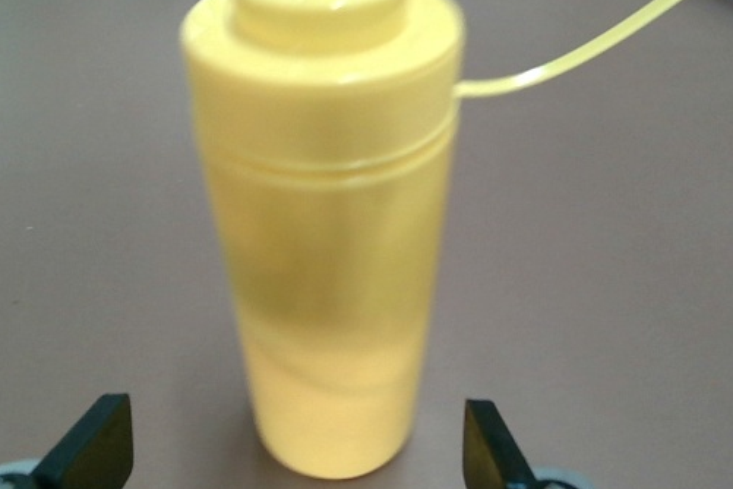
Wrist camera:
Operator: Please give the horizontal and the vertical move that line up the jaws with the yellow bottle seen at (322, 56).
1. 1 centimetre to the right, 9 centimetres up 2. 1 centimetre to the right, 9 centimetres down
Robot: 1
